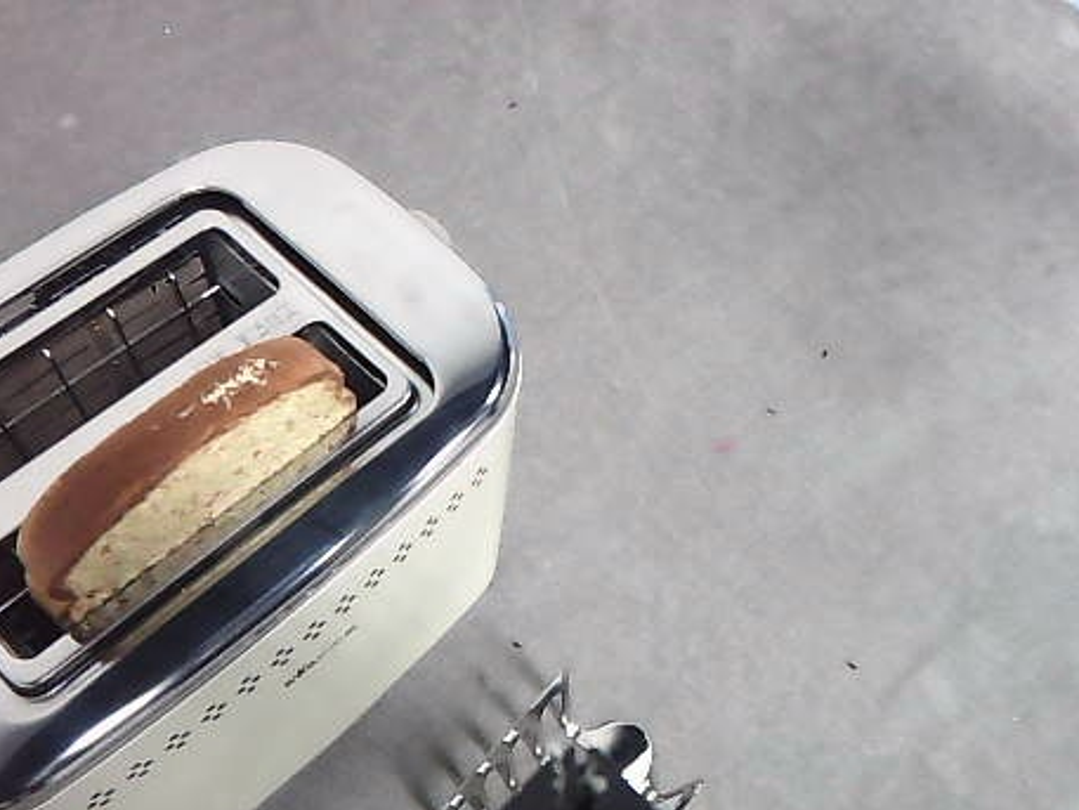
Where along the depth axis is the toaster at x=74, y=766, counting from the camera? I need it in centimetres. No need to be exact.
Seen from the camera, the toaster at x=74, y=766 lies at a depth of 30 cm.
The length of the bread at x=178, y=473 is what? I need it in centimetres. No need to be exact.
The overall length of the bread at x=178, y=473 works out to 10 cm.
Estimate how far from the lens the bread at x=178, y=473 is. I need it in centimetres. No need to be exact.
The bread at x=178, y=473 has a depth from the camera of 28 cm.
